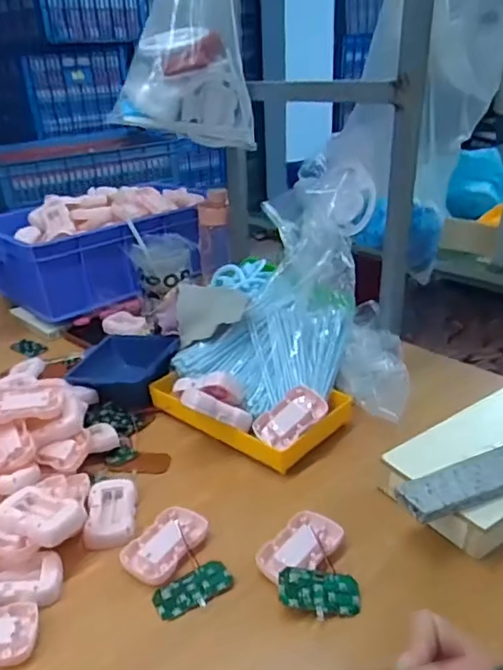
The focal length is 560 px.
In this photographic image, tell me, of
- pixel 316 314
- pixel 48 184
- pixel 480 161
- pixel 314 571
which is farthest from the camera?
pixel 48 184

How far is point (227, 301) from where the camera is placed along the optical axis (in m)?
0.804

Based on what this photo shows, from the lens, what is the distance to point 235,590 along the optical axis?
0.505 meters

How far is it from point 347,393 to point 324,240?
0.755 feet

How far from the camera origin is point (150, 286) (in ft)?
3.325

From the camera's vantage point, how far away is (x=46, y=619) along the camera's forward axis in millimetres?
487

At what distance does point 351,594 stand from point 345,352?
0.359 metres

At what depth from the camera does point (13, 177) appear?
232.4 cm

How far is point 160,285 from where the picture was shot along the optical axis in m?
1.018

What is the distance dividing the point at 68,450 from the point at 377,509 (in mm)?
359

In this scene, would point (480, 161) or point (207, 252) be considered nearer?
point (207, 252)

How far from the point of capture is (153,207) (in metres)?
1.116

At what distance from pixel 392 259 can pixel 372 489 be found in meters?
0.323

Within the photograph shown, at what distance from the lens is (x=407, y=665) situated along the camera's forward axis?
24.9cm

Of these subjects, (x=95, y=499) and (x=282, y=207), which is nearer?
(x=95, y=499)

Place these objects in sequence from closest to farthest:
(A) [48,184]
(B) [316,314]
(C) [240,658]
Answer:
1. (C) [240,658]
2. (B) [316,314]
3. (A) [48,184]

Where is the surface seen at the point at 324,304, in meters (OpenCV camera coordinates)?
(0.107, -0.043, 0.813)

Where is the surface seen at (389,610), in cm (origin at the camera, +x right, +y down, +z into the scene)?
(12.5, 24.8, 48.6)

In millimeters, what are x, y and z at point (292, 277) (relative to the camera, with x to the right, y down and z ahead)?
(62, -85, 841)

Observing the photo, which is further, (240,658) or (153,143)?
(153,143)

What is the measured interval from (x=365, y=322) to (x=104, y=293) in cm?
48.6

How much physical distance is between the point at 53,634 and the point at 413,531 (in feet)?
1.152

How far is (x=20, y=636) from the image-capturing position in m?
0.464
